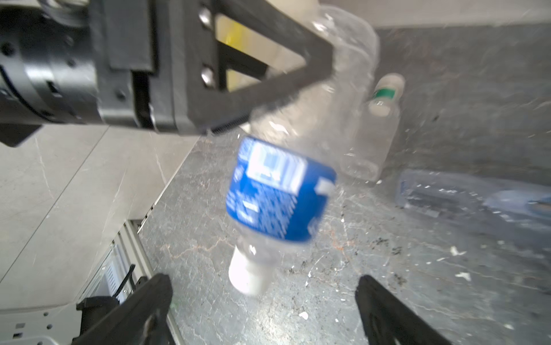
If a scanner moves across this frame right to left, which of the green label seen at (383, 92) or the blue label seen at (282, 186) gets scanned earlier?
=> The green label
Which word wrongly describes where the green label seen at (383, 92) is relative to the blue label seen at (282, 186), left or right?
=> Left
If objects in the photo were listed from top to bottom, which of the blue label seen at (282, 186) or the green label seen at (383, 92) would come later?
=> The blue label
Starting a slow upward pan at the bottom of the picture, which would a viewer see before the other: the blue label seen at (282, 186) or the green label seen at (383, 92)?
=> The blue label
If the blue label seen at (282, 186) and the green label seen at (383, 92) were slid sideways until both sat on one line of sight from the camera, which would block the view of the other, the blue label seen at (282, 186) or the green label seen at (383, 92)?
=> The blue label
